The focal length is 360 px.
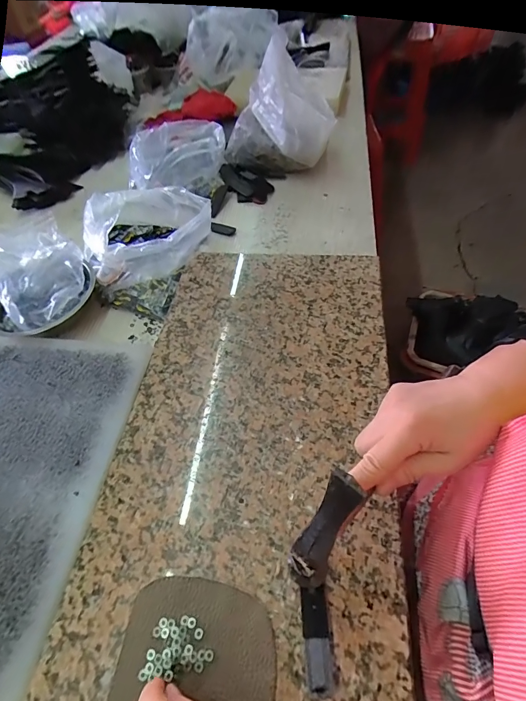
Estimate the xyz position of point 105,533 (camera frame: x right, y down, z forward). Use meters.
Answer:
(-0.152, 0.177, 0.343)

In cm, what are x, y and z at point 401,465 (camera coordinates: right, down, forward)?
(10.5, 8.7, 26.8)

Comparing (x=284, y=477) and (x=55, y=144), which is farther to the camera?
(x=55, y=144)

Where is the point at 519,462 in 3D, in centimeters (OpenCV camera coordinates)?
(18.1, 7.9, 25.1)

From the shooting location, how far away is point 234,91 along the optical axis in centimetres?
102.1

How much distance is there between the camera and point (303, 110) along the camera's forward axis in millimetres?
637

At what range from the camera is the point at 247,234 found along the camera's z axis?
2.141 feet

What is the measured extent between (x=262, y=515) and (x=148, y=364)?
23.2 cm

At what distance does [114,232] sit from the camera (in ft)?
2.082

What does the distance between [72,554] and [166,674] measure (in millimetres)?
133

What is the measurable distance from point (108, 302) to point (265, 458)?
1.179 ft

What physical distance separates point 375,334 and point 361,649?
0.318 m

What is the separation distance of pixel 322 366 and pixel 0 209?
29.70 inches

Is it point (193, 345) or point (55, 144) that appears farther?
point (55, 144)

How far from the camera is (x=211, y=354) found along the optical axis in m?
0.459

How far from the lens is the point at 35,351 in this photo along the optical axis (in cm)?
47.5

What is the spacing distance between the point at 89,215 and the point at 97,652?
1.745 feet

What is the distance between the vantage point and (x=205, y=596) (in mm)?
306

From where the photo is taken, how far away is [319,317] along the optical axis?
0.480 metres

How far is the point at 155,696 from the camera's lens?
230 mm

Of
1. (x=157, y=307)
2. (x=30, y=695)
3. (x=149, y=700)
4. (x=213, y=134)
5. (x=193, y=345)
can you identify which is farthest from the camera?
(x=213, y=134)

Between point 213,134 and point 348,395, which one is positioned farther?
point 213,134

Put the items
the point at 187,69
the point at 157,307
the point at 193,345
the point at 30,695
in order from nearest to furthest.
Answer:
the point at 30,695 → the point at 193,345 → the point at 157,307 → the point at 187,69
